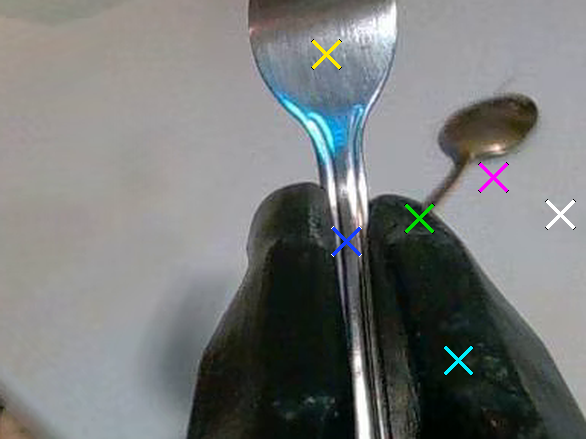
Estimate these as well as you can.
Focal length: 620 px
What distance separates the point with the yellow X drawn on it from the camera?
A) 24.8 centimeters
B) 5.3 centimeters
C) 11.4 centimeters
C)
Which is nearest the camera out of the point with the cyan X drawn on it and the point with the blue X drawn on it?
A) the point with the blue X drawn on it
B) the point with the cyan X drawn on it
B)
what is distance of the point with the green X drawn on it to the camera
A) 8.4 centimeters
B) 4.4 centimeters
A)
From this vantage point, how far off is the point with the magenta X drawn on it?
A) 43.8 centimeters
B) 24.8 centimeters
B)
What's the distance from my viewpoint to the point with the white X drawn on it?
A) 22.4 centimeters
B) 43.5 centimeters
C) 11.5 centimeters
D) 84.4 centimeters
A)
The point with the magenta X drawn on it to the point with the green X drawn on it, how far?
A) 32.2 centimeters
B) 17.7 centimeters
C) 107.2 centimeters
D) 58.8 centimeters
B)
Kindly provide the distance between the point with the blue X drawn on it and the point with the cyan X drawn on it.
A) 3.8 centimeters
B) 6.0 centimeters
A)
